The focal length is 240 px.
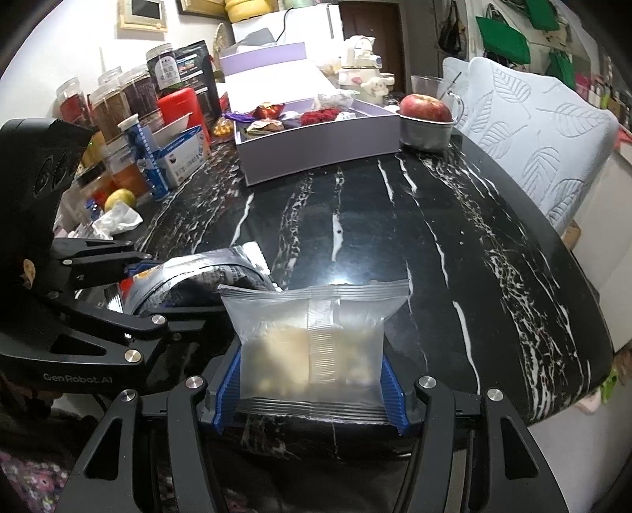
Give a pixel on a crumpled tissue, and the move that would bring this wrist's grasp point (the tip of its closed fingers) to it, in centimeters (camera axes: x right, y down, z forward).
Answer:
(119, 221), offset (-28.1, -10.7, 14.0)

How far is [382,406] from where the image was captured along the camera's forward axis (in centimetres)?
8.6

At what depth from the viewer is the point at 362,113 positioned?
35.9 cm

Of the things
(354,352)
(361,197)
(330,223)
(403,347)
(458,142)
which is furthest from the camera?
(458,142)

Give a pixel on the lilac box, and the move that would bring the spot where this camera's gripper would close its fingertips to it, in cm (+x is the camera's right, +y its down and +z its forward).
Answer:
(316,142), offset (0.6, -19.3, 14.2)

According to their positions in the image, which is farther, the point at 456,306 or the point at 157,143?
the point at 157,143

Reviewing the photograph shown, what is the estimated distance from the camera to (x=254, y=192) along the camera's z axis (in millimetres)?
275

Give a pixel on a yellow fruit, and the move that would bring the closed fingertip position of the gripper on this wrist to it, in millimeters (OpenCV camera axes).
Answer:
(121, 197), offset (-285, -144, 142)

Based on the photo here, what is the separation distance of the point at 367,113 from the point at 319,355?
403 millimetres

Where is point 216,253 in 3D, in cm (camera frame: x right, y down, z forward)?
(-5.6, -1.0, 13.8)

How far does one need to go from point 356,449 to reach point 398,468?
0.086 ft

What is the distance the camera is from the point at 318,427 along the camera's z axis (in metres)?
0.110

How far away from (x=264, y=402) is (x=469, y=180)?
1.035 feet

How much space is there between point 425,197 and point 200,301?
0.747 feet

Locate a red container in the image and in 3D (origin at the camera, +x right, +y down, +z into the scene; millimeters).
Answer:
(178, 107), at (-250, -307, 333)

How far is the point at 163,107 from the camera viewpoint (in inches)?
12.49

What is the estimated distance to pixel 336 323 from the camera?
95mm

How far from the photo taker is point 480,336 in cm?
12.6

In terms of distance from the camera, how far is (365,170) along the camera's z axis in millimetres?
277

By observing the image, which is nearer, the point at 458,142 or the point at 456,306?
the point at 456,306

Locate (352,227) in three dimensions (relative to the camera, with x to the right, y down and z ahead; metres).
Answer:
(0.037, -0.037, 0.209)
